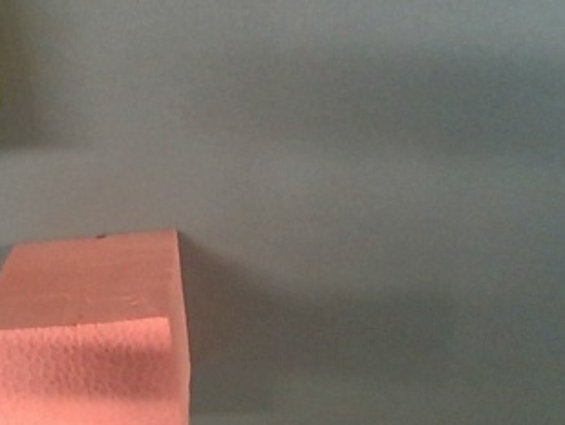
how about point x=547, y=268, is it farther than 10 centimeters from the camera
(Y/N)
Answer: Y.
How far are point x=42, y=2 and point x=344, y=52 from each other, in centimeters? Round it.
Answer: About 10 centimeters.
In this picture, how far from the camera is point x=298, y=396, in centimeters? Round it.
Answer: About 28 centimeters.
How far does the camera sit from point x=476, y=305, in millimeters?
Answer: About 278 millimeters.
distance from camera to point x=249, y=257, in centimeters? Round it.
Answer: About 26 centimeters.
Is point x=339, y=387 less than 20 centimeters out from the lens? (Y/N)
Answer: N.
